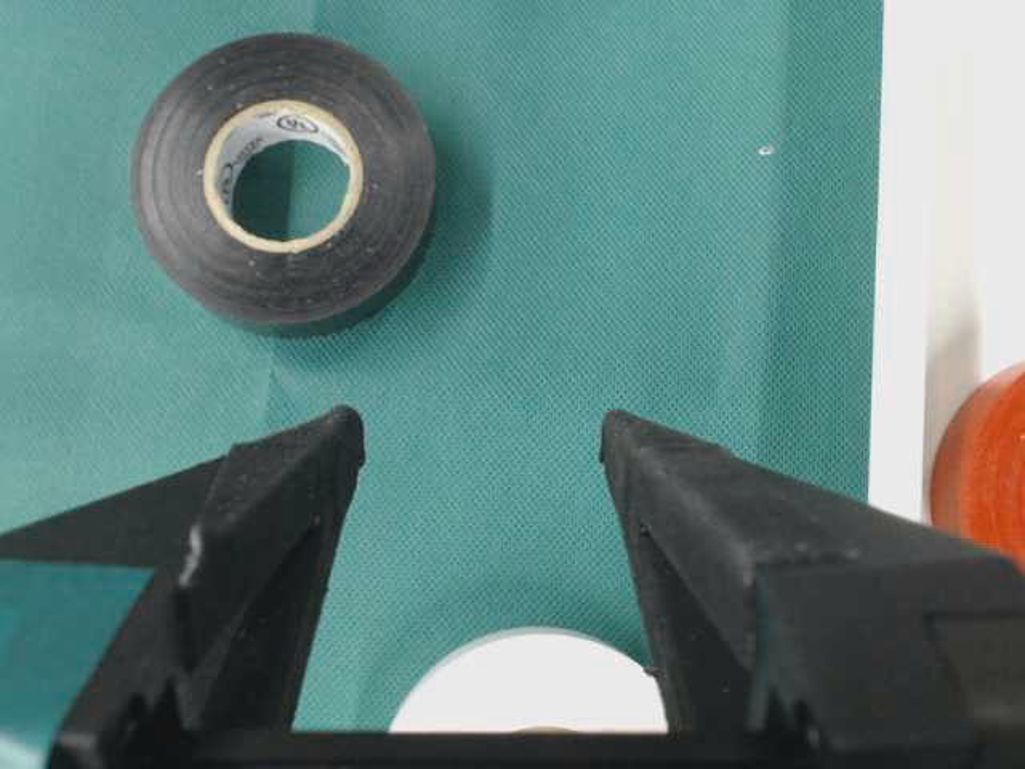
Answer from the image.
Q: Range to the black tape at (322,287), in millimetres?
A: Looks like 236 mm.
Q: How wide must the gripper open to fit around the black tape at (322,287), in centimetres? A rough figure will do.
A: 7 cm or so.
